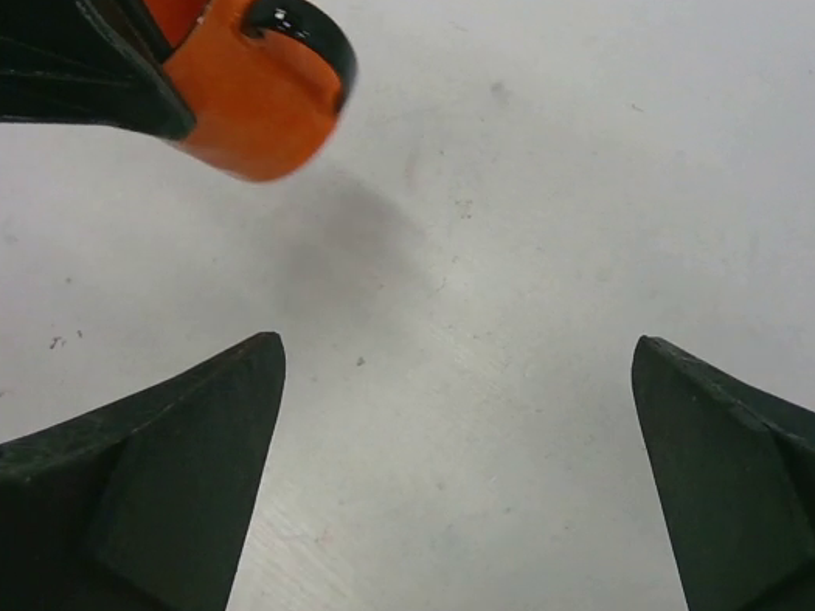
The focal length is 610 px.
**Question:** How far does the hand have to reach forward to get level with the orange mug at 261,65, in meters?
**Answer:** 0.123 meters

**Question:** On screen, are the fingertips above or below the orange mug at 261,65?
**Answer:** below

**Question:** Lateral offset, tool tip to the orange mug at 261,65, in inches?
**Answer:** left: 2.9 inches

